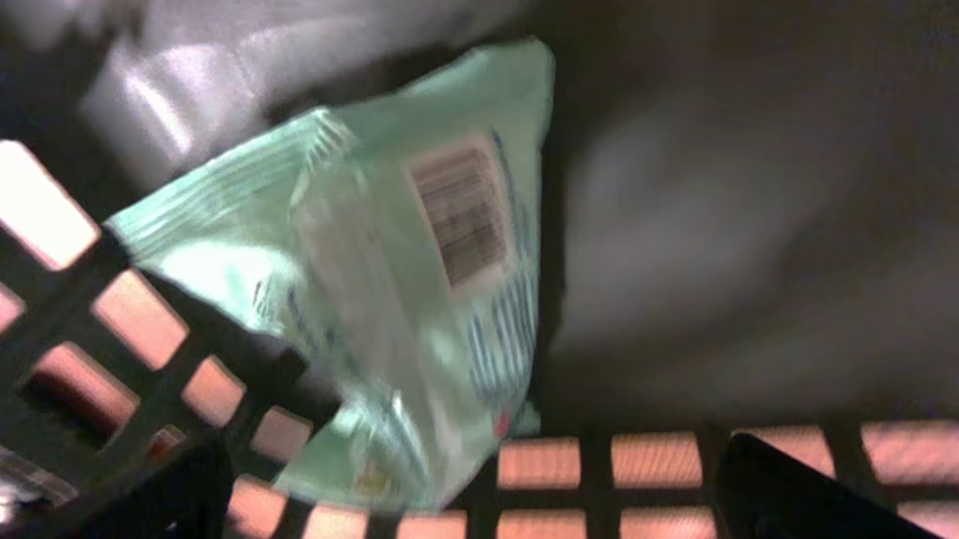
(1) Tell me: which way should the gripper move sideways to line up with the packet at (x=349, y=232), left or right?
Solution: left
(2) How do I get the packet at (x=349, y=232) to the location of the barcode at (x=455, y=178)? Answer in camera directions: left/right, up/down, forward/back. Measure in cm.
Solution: right: 1.7, up: 1.0 and forward: 0.6
